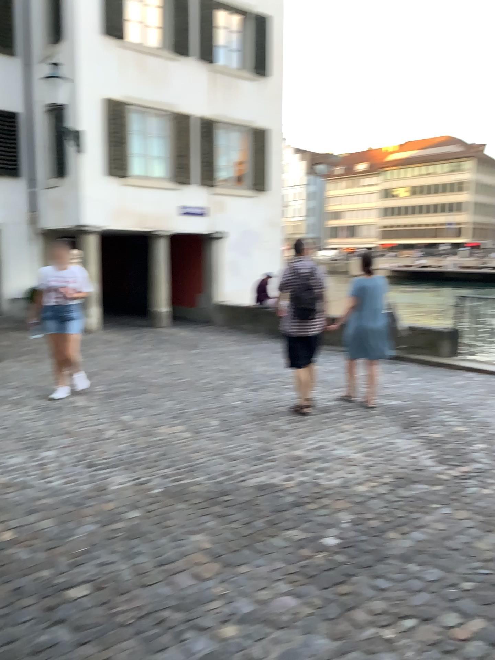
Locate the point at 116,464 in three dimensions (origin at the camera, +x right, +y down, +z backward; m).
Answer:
(-0.92, 1.00, -3.89)

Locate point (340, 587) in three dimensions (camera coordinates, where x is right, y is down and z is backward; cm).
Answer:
(42, 118, -245)

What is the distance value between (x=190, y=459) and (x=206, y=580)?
1.58 meters

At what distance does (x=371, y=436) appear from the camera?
4.71 metres

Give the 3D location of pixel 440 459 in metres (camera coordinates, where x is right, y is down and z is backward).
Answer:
(1.47, 1.03, -4.16)

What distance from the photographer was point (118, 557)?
2.68 m

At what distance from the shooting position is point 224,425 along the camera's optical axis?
492 cm

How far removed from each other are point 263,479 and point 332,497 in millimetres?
504

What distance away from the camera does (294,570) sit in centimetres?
259

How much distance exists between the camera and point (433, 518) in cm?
316

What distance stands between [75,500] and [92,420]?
5.43ft

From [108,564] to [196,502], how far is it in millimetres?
770

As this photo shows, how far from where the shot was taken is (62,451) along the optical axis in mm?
4117

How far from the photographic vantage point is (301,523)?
3.06 metres

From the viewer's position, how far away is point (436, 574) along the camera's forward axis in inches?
102

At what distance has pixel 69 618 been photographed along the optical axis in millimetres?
2211
